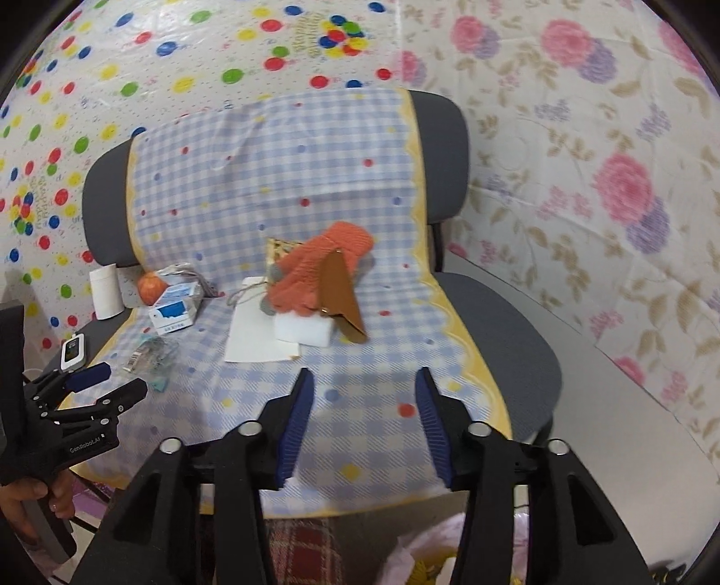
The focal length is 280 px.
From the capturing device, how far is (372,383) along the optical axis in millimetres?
275

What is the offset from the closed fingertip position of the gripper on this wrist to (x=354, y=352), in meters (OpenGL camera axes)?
(-0.010, -0.016, -0.188)

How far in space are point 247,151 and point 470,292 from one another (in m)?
0.443

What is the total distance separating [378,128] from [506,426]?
1.583 ft

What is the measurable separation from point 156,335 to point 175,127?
1.269 ft

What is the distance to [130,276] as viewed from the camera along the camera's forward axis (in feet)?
1.818

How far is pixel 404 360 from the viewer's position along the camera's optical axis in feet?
0.996

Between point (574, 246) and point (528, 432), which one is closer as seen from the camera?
point (528, 432)

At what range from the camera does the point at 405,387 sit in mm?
269

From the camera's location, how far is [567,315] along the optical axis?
16.51 inches

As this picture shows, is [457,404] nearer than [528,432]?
Yes

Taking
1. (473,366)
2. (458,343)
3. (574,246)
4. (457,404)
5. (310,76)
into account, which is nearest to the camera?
(457,404)

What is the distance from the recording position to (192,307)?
0.356 m

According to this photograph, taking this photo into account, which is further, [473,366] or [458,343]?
[458,343]

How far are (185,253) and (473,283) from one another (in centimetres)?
52.6

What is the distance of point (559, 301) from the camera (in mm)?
432

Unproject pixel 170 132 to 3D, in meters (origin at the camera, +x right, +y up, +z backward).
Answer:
(-0.367, 0.332, -0.353)

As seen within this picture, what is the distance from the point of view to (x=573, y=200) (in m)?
0.347

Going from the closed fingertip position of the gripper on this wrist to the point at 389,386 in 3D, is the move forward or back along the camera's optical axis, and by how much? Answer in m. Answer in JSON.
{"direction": "forward", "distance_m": 0.142}

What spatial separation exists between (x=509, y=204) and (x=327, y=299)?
0.424 m

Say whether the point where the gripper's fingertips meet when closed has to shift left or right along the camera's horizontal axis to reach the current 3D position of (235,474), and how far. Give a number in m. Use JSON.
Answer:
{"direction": "left", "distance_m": 0.033}

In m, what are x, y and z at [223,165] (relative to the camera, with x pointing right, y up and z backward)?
(-0.235, 0.239, -0.383)

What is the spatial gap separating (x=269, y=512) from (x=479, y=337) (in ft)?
1.005

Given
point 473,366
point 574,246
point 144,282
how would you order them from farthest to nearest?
1. point 144,282
2. point 574,246
3. point 473,366

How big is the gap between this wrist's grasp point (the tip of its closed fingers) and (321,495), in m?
0.149

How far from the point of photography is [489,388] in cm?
25.4

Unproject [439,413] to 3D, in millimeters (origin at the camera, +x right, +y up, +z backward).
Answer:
(26, -36, -86)
